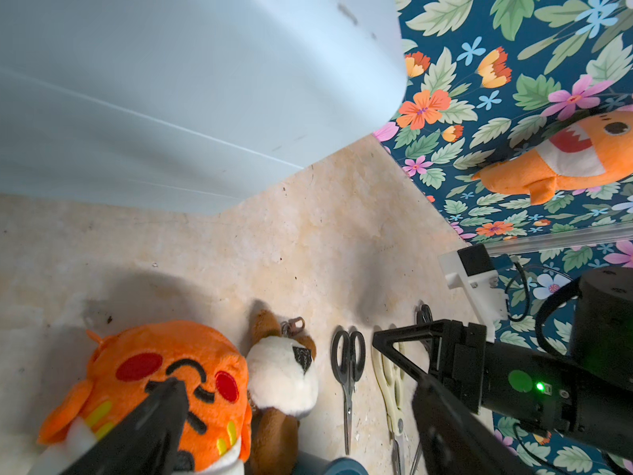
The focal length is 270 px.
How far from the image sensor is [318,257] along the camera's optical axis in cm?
30.2

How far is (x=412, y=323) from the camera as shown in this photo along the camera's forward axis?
451 millimetres

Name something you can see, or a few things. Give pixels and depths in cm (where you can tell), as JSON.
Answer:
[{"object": "thin black cable", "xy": [527, 293]}, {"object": "round green sticker", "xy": [520, 381], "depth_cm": 19.4}]

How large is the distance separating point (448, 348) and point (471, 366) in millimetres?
19

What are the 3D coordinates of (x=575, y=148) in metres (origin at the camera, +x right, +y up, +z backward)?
(0.383, 0.123, -0.410)

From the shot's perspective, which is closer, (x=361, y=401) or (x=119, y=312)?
(x=119, y=312)

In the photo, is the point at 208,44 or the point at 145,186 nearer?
the point at 208,44

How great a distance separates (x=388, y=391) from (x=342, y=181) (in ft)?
0.870

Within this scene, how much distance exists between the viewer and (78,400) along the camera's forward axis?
0.114 metres

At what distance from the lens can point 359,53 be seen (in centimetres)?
8.1

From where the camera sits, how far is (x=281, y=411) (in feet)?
0.624

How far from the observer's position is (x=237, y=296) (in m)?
0.217

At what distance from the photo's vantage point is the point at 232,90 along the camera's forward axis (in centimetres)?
7.8

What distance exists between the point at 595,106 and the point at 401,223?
332 mm

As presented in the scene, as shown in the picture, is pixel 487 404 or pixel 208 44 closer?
pixel 208 44

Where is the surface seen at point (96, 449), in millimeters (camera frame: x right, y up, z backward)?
(-51, -46, -59)

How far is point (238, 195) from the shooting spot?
0.535ft
